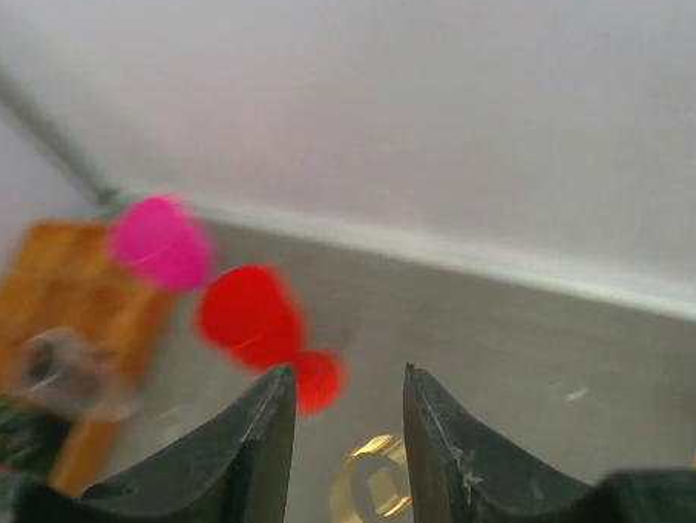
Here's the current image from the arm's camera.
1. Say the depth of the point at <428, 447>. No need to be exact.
About 9 centimetres from the camera.
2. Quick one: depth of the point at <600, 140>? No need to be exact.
47 centimetres or so.
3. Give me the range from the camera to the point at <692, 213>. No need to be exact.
Its depth is about 49 centimetres.
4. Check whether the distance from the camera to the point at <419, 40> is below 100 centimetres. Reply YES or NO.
YES
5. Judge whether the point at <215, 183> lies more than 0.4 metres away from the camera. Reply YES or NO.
YES
